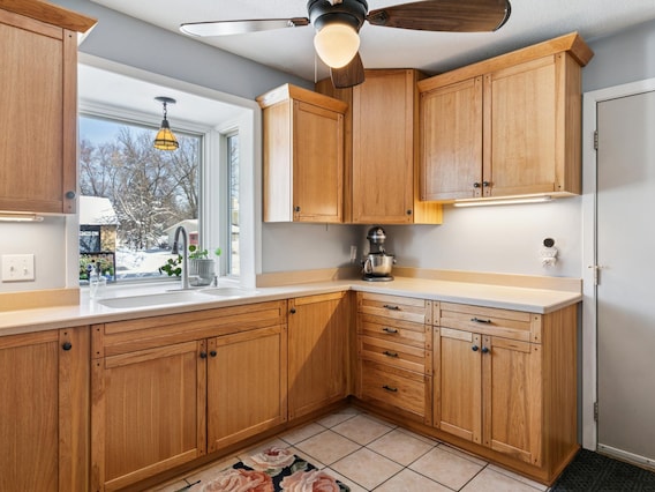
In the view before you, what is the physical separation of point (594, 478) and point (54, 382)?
106 inches

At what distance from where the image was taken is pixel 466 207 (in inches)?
117

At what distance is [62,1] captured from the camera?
2.02 metres

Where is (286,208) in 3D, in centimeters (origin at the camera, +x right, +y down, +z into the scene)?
(-28, -26, 279)

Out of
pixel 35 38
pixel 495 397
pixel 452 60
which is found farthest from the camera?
pixel 452 60

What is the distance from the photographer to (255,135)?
114 inches

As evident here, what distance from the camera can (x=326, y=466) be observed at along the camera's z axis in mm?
2238

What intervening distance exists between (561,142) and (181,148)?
8.46 ft

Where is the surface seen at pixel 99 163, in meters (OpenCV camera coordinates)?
(-1.50, -0.54, 2.65)

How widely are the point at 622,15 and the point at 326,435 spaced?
9.73ft

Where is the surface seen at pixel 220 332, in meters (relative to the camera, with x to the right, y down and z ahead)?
(-0.59, 0.47, 2.21)

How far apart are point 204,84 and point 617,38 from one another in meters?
2.51

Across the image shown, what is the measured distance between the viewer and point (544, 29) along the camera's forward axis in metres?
2.30

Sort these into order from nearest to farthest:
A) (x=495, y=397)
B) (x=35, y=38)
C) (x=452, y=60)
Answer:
(x=35, y=38), (x=495, y=397), (x=452, y=60)

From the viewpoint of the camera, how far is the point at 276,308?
249cm

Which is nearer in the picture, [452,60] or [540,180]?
[540,180]

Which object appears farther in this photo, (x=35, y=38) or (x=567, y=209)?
(x=567, y=209)

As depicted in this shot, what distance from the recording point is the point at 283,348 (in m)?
2.53

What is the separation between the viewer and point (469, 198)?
2654 millimetres

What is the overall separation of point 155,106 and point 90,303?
137cm

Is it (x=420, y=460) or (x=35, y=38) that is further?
(x=420, y=460)

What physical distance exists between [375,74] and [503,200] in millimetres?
1289

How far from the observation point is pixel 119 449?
6.12 feet
